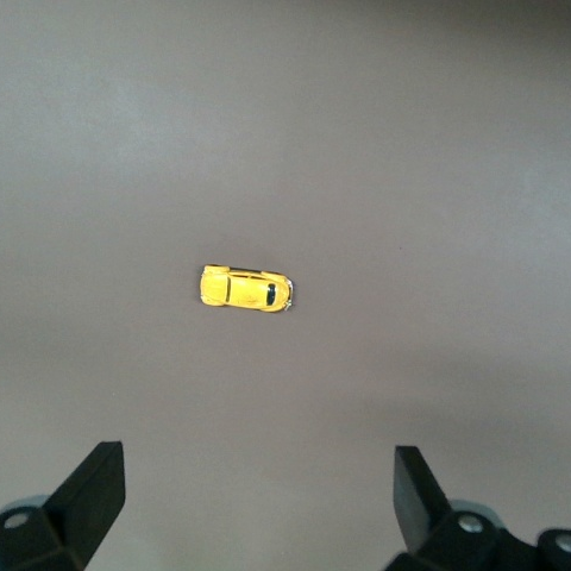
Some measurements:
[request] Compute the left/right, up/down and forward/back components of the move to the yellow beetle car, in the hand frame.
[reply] Left: 6.4cm, then up: 1.8cm, then forward: 37.3cm.
